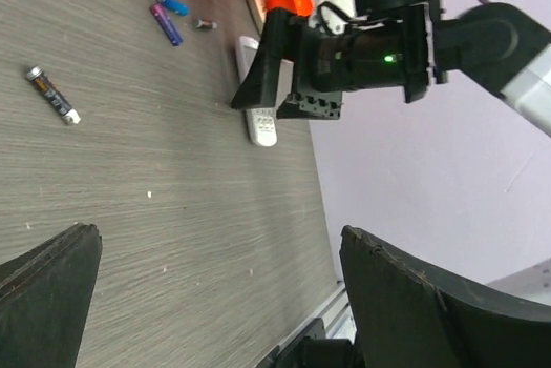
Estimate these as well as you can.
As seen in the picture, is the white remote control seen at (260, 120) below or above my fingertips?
above
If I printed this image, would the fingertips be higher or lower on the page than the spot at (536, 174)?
lower
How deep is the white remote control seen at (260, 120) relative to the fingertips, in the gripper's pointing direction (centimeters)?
32.7 centimeters
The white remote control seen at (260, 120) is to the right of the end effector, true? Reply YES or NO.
YES
